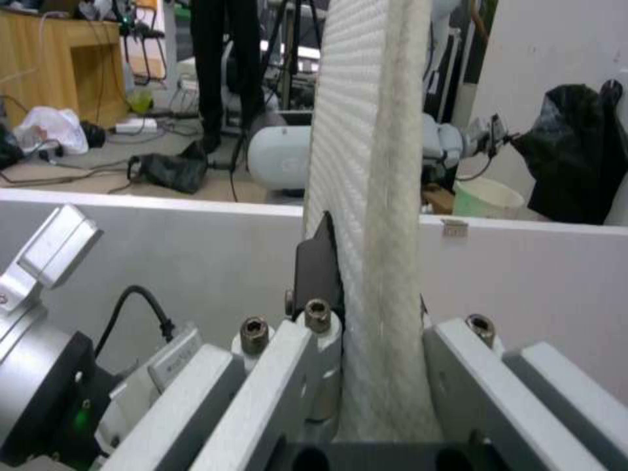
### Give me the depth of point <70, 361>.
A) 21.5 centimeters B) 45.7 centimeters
A

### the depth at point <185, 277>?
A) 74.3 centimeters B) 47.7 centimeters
B

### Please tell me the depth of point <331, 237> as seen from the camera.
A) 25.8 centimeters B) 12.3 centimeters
B

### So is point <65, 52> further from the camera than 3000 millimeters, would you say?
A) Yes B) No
B

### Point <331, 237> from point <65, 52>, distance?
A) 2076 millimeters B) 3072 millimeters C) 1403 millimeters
A

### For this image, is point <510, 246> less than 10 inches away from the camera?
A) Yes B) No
B

